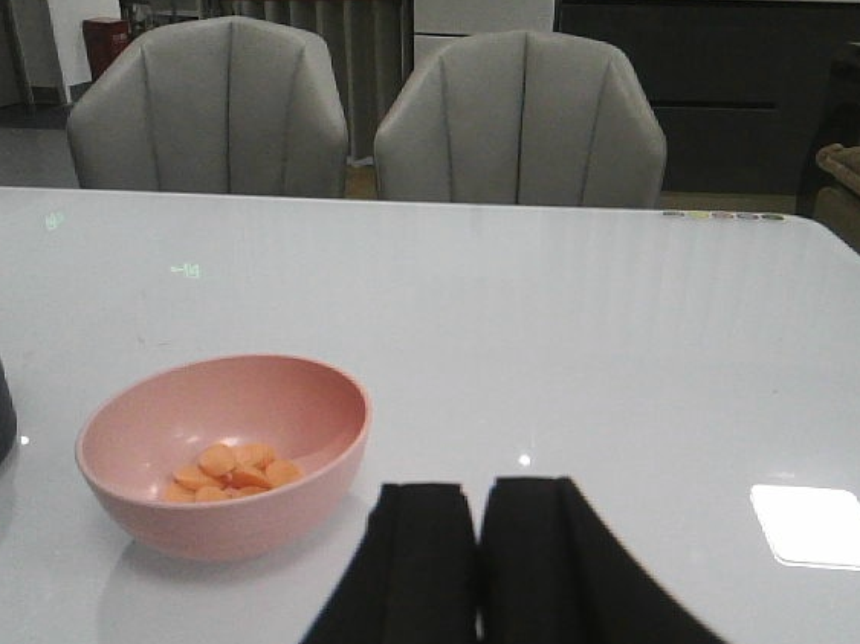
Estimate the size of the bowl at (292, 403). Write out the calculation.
Physical span ≈ 12.2 cm
Edge pixels: (77, 457), (361, 457)
Span in pixels = 361 - 77 = 284 px
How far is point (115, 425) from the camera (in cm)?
36.7
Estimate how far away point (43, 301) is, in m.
0.63
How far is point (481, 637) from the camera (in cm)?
8.3
